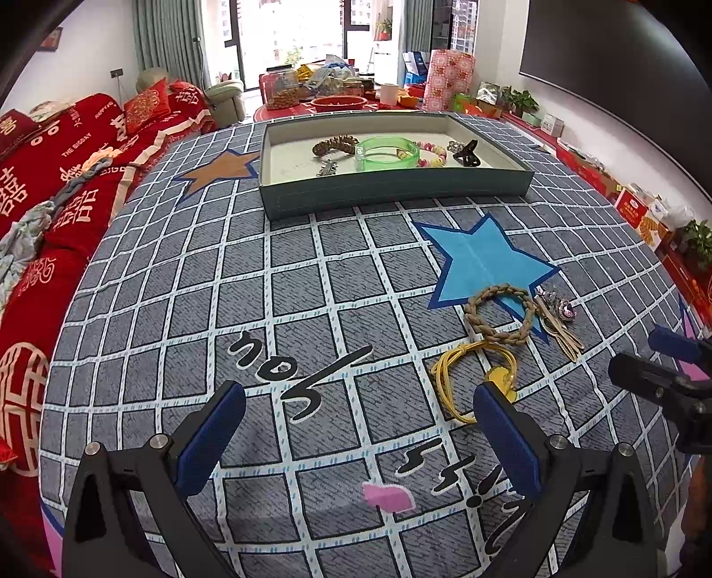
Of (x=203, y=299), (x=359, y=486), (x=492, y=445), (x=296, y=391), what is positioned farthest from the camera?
(x=203, y=299)

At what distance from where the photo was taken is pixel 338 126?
0.341 metres

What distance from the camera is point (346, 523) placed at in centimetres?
9.6

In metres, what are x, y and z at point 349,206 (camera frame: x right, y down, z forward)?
(-0.008, -0.086, 0.231)

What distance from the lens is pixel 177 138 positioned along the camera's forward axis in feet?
3.704

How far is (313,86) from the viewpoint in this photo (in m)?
0.964

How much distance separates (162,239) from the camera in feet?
0.710

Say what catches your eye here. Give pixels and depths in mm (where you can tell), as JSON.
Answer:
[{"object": "brown scrunchie", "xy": [335, 145], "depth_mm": 278}, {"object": "braided tan ring", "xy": [499, 313]}, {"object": "green bangle", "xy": [385, 154]}, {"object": "grey tray", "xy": [396, 195], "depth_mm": 233}, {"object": "yellow cord hair tie", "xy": [472, 378]}, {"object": "red sofa", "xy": [54, 178]}]

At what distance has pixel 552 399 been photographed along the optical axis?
0.128 m

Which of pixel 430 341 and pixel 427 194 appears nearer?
pixel 430 341

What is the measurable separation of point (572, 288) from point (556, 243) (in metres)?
0.061

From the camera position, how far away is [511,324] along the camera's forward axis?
161 millimetres

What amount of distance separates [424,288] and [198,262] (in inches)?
6.91

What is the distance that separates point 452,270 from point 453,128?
32.0 cm

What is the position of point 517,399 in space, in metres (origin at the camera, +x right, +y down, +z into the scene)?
(0.091, 0.054, 0.132)

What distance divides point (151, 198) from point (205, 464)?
36.7cm

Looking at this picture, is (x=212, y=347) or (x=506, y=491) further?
(x=212, y=347)

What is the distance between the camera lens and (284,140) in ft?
1.098
